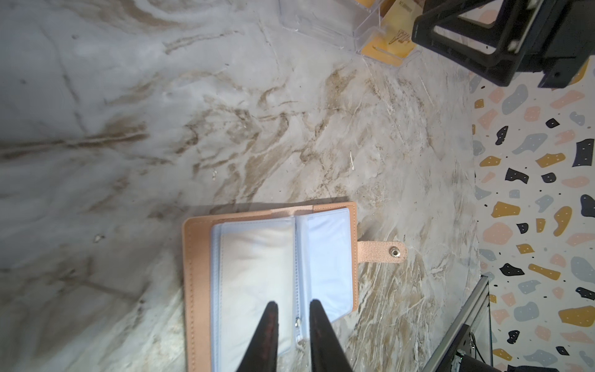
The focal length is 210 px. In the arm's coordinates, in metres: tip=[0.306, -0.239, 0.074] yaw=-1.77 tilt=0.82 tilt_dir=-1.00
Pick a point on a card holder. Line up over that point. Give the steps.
Card holder: pixel (196, 273)
Going straight down, the gripper lands at: (240, 284)
Offset right in the image ≈ -0.026 m
Offset up in the image ≈ 0.010 m
Image right, in the arm's axes = (cos(yaw), sin(yaw)) = (cos(-1.77), sin(-1.77)) = (-0.198, -0.980)
Image up, in the arm's axes = (-sin(yaw), cos(yaw)) = (0.980, -0.198)
Move = offset right × image right + offset up × image up = -0.026 × (-0.198, -0.980) + 0.010 × (0.980, -0.198) = (0.015, 0.024) m
Target = tip + move = (0.306, -0.239) + (0.015, 0.024) = (0.321, -0.215) m
Length of the move = √(0.015² + 0.024²) = 0.028 m
Lined up already (within 0.02 m)? 0.028 ≥ 0.02, so no
